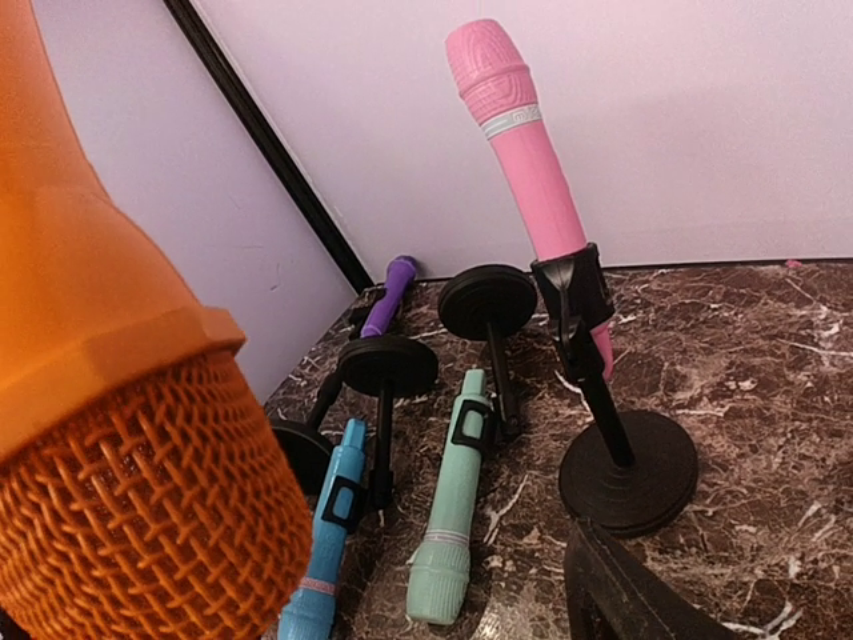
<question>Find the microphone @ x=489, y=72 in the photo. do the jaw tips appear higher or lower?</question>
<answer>In the photo, the jaw tips appear lower than the microphone @ x=489, y=72.</answer>
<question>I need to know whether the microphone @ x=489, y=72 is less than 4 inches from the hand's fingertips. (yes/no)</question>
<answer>no</answer>
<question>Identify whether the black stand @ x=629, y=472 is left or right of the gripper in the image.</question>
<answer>Confirmed: right.</answer>
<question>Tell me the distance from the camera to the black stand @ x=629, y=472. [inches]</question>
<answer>11.8 inches from the camera.</answer>
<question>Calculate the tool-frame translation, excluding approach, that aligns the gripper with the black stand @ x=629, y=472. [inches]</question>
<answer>You'd move 6.2 inches right and 5.7 inches down.</answer>
